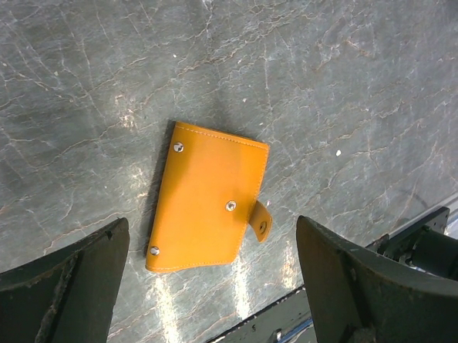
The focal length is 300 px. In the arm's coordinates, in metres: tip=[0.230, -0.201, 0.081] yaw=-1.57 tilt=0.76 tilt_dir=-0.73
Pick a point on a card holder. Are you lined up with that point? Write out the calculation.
Card holder: pixel (215, 169)
Where the gripper would land if lowered vertically: (160, 189)
Error right in the picture ≈ 0.039 m
Error up in the picture ≈ 0.009 m
Picture right, in the arm's axes = (cos(yaw), sin(yaw)) = (cos(-1.57), sin(-1.57)) = (0.001, -1.000)
Picture up, in the arm's axes = (-sin(yaw), cos(yaw)) = (1.000, 0.001)
Move = error right × picture right + error up × picture up = 0.039 × (0.001, -1.000) + 0.009 × (1.000, 0.001) = (0.009, -0.039) m
Target = tip + move = (0.230, -0.201) + (0.009, -0.039) = (0.239, -0.240) m
Length of the move = √(0.009² + (-0.039)²) = 0.040 m
Lined up (within 0.02 m)? 0.040 ≥ 0.02, so no
